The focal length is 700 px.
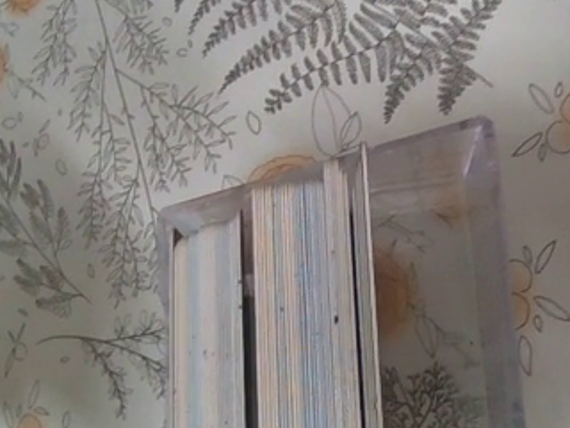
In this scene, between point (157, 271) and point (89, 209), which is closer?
point (157, 271)

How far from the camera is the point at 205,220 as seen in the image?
176 mm

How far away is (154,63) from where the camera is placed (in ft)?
0.910

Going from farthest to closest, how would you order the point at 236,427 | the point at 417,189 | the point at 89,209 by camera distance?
the point at 89,209, the point at 417,189, the point at 236,427

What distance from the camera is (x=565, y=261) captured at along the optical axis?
18.4 centimetres

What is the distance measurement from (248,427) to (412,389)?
0.060m

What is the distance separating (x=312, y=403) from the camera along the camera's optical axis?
0.139 m

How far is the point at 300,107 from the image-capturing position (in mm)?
239

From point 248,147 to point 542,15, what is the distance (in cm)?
10.6

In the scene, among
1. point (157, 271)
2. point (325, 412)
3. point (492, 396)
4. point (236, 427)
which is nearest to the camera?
point (325, 412)

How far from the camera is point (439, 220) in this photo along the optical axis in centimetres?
20.5

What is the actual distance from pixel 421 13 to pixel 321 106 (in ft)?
0.146

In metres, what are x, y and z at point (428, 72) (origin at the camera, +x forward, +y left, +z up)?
(0.217, -0.045, 0.045)

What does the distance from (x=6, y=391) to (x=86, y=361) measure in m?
0.042

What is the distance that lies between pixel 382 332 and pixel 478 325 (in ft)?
0.097

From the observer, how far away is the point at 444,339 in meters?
0.197

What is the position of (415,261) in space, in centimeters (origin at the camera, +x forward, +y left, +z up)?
(20.6, -3.9, -1.4)

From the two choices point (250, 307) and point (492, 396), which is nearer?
point (250, 307)

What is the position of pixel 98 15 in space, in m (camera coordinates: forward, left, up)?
(0.299, 0.075, 0.081)

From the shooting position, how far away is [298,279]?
0.147 metres

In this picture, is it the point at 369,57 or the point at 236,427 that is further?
the point at 369,57

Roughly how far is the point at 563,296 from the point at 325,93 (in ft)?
0.338

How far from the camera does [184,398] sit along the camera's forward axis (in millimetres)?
169
